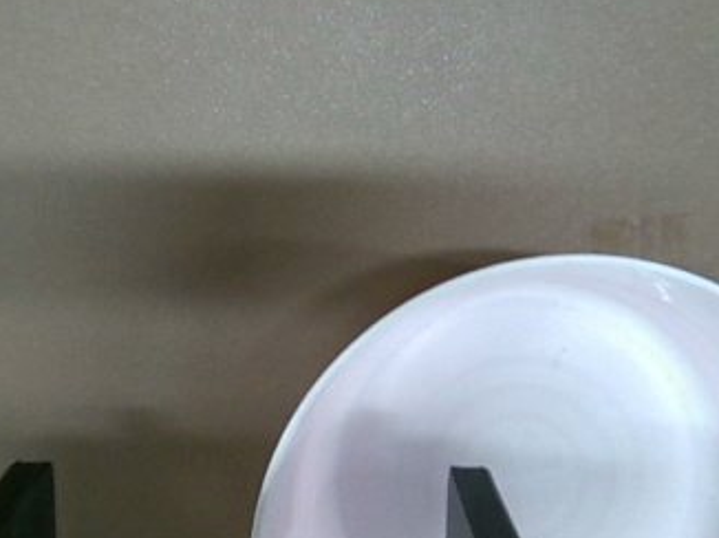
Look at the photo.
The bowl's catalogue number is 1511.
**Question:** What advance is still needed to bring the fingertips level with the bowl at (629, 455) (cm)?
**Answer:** 3.1

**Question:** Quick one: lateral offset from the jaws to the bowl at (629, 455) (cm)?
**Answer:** right 8.5

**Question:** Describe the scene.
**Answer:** A round, whitish bowl sits on a plain brownish-grey surface, cut off by the right and bottom edges of the view. Dark gripper fingers show at the bottom, and soft shadows fall across the surface.

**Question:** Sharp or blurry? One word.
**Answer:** Blurry

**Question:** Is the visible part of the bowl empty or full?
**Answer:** The visible part of the bowl looks empty.

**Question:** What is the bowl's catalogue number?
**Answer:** It is 1511.

